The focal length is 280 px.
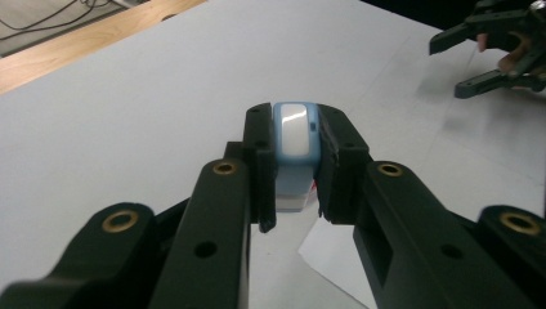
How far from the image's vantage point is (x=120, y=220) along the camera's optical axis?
6.3 cm

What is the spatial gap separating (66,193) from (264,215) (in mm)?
210

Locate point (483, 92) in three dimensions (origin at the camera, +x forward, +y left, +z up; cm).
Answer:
(28.6, -21.7, 6.5)

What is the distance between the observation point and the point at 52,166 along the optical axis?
237mm

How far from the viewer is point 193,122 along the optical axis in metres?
0.282

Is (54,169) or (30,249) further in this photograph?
(54,169)

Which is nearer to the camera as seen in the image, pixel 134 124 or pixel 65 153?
pixel 65 153

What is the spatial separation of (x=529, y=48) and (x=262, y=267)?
13.27 inches

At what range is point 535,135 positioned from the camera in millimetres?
318

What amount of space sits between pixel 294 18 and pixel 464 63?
258mm

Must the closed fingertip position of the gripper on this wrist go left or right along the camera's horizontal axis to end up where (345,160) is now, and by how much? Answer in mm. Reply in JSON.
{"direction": "right", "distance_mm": 17}

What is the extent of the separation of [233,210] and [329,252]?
0.171m

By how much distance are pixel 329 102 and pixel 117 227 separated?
28.8cm

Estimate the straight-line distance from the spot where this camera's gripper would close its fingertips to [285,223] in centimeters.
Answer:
13.2

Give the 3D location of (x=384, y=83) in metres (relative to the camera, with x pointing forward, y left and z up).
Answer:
(0.354, -0.141, 0.091)

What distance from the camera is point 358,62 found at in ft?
1.236

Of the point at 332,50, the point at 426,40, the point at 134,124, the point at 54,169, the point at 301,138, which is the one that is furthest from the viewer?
the point at 426,40

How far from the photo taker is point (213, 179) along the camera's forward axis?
75 millimetres

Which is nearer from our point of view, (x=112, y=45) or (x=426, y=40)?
(x=112, y=45)

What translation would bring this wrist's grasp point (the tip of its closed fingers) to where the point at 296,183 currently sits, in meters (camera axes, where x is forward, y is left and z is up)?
(0.002, -0.005, -0.016)

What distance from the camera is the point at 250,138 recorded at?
92 mm

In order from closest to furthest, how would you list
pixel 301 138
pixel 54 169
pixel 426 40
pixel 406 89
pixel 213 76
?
pixel 301 138
pixel 54 169
pixel 213 76
pixel 406 89
pixel 426 40

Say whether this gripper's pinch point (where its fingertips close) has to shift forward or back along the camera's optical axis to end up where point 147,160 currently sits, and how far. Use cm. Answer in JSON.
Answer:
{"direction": "forward", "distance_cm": 14.2}

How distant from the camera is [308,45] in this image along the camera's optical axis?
390mm

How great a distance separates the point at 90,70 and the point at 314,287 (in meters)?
0.325

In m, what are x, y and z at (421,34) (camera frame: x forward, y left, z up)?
(0.446, -0.239, 0.194)

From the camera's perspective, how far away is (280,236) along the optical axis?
0.219m
